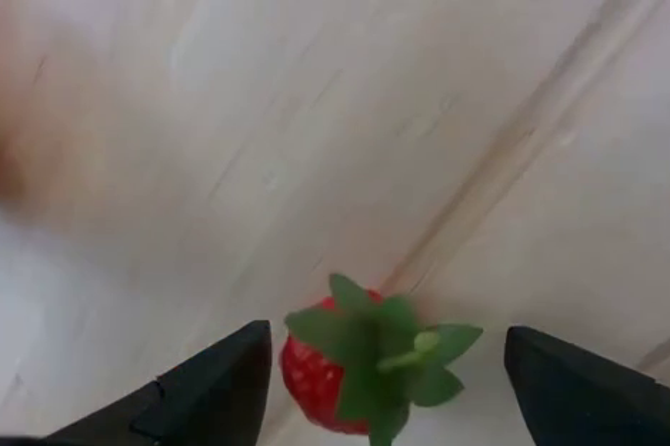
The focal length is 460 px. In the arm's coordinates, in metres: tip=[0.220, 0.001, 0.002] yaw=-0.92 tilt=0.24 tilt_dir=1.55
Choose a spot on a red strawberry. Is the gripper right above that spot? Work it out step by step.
Red strawberry: at (312, 376)
Spot straight below the gripper: (392, 342)
Error right in the picture ≈ -0.015 m
Error up in the picture ≈ -0.002 m
Picture right, in the arm's axes = (cos(yaw), sin(yaw)) = (cos(-0.92), sin(-0.92)) = (0.606, -0.796)
Picture up, in the arm's axes = (-sin(yaw), cos(yaw)) = (0.796, 0.606)
Move = error right × picture right + error up × picture up = -0.015 × (0.606, -0.796) + (-0.002) × (0.796, 0.606) = (-0.011, 0.011) m
Goal = tip + move = (0.220, 0.001) + (-0.011, 0.011) = (0.209, 0.012) m
Length of the move = √((-0.011)² + 0.011²) = 0.016 m
Lined up (within 0.02 m)? 0.016 < 0.02, so yes
